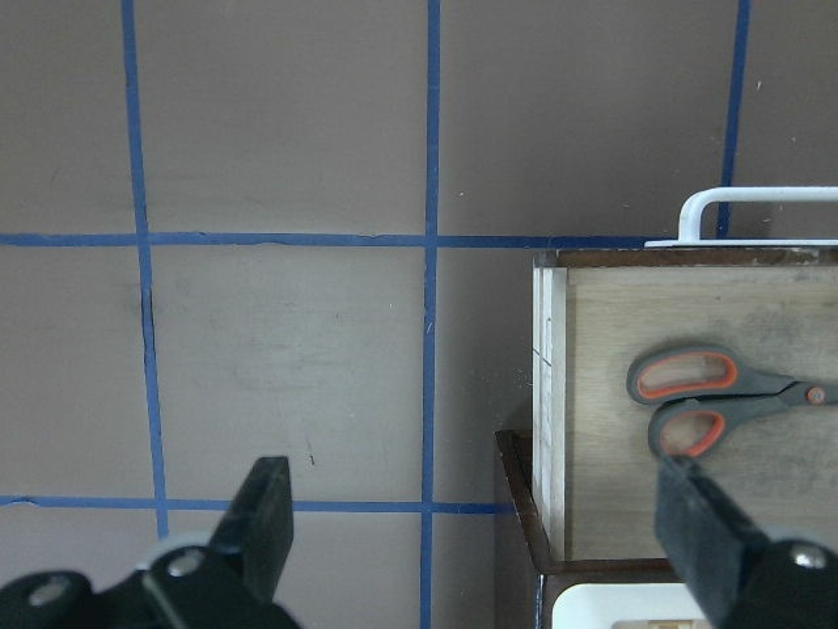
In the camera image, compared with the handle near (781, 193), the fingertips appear lower.
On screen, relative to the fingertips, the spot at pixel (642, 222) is higher.
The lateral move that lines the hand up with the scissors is 161 mm to the right.
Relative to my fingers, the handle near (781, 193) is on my right.
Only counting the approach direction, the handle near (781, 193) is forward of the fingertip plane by 211 mm.
